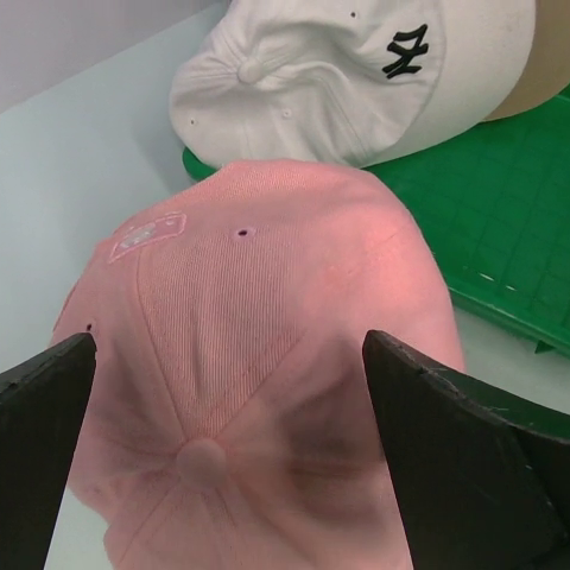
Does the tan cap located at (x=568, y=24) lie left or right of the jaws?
Should be right.
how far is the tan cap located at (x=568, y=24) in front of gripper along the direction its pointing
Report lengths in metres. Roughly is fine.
Estimated 0.29 m.
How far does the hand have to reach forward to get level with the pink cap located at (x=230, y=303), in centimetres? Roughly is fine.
That'd be 1 cm.
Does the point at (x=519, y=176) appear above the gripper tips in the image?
Yes.
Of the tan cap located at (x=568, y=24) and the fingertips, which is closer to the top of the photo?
The tan cap located at (x=568, y=24) is closer to the top edge than the fingertips.
